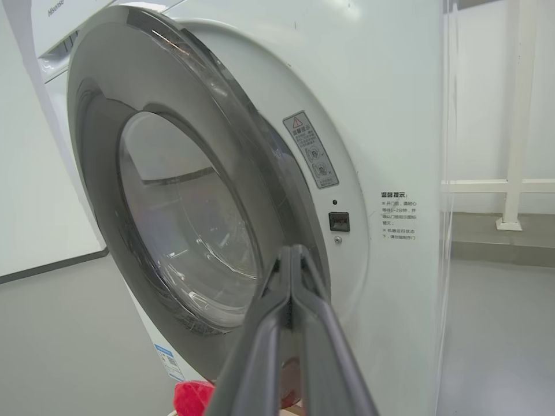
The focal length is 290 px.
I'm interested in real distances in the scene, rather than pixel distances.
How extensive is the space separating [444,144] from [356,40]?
10.9 cm

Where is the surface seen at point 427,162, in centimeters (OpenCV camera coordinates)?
(12.2, -3.7, 23.1)

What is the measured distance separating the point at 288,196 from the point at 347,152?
11.3 cm

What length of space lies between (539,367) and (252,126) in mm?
793

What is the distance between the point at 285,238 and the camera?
0.191m

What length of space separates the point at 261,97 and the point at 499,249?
97.5cm

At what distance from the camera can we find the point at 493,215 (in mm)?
1014

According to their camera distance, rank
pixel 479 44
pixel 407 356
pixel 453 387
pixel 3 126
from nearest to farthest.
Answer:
pixel 407 356 < pixel 453 387 < pixel 479 44 < pixel 3 126

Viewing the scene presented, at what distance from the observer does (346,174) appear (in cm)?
28.4

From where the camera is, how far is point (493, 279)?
843 mm

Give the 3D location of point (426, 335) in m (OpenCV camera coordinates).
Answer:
(0.153, 0.132, 0.291)

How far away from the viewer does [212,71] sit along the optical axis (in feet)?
0.593

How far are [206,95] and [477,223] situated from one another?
1.122m

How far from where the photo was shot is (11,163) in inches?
50.87

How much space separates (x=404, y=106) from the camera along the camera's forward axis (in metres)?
0.223

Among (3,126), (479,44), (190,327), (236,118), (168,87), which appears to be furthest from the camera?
(3,126)

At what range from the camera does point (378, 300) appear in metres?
0.304

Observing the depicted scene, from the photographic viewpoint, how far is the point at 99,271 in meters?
1.384

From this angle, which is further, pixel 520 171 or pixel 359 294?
pixel 520 171

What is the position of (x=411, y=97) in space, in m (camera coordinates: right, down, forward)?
(0.103, -0.086, 0.219)

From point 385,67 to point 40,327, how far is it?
1.393 metres

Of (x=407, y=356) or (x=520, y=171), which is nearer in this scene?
(x=407, y=356)

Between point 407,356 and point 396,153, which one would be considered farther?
point 407,356
